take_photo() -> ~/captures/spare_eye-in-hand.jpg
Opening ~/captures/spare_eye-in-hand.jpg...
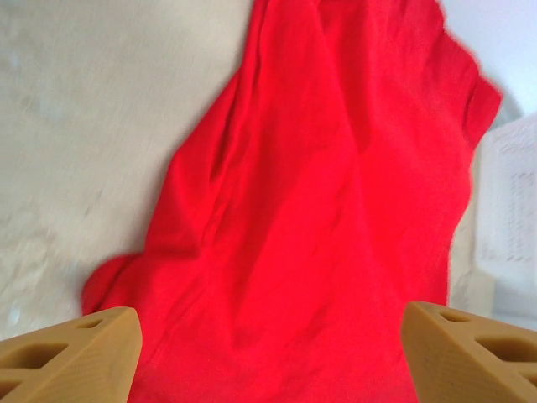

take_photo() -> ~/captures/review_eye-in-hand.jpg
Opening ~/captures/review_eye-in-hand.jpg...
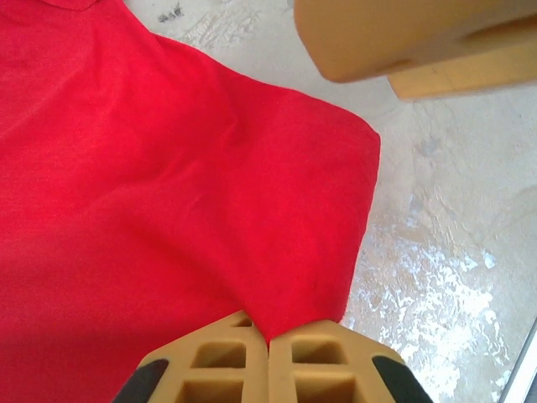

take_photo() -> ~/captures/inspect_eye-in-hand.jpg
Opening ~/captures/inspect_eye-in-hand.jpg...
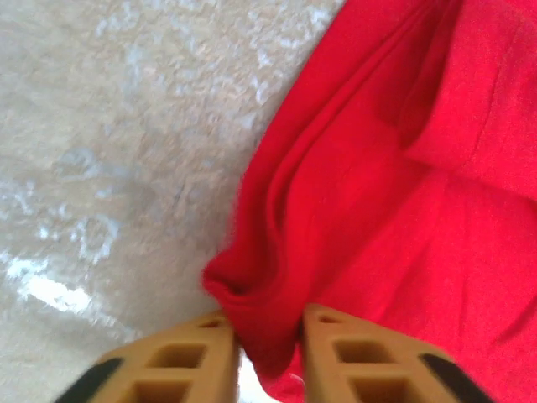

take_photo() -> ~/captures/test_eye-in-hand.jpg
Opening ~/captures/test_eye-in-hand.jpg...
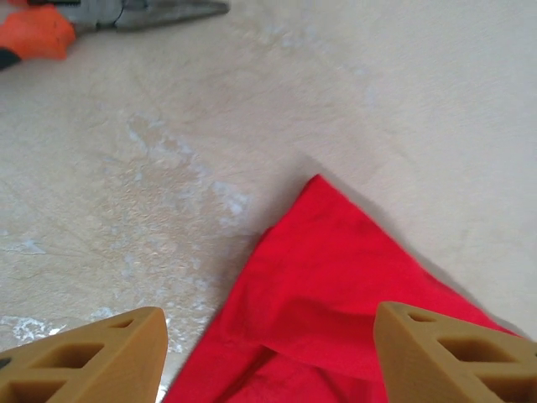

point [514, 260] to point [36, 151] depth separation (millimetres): 85
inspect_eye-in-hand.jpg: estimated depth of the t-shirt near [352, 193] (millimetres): 92
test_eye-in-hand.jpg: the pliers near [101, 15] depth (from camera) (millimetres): 141
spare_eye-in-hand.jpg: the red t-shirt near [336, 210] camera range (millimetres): 279
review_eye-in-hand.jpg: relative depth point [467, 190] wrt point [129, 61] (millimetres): -81
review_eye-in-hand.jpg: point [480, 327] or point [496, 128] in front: point [480, 327]
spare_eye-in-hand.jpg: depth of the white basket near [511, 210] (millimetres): 562
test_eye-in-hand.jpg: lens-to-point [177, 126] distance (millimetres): 162
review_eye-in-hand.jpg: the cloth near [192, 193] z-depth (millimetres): 265
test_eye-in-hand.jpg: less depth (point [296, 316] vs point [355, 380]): point [296, 316]
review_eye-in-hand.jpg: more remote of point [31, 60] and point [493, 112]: point [31, 60]
